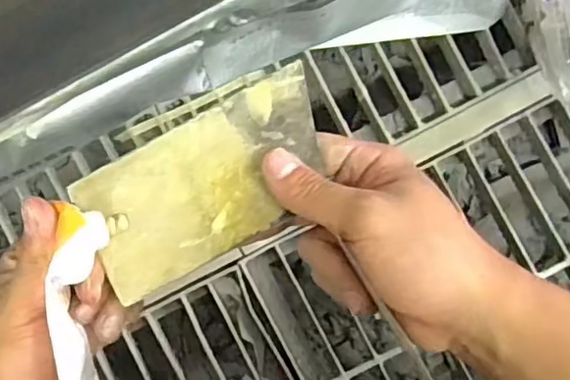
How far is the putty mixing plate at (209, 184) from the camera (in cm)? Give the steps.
Edge pixels: (100, 260), (316, 132)
Real size ≈ 13.5 cm
Size in pixels = √((316 - 100)² + (260 - 132)²) = 251 px
Focal length ≈ 620 px
Depth = focal length · real size / size in pixels = 620 · 13.5 / 251 = 33.3 cm
